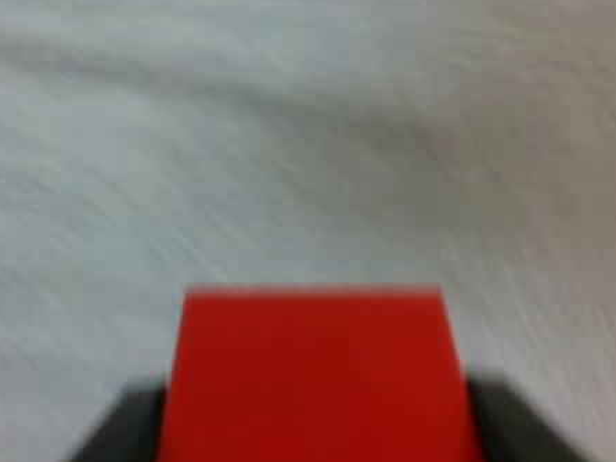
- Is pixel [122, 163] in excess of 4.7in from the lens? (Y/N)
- Y
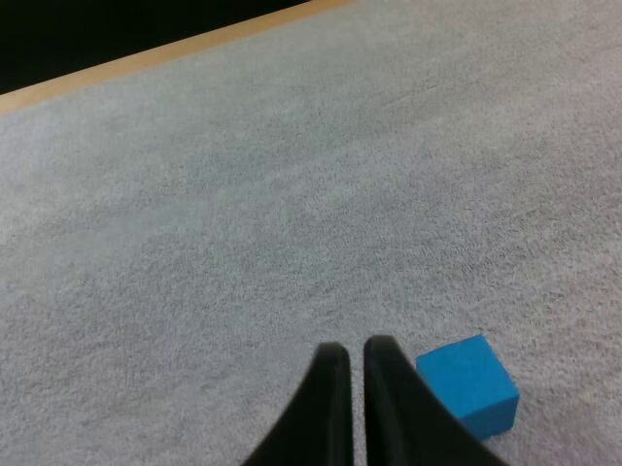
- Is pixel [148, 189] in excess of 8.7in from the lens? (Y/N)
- Y
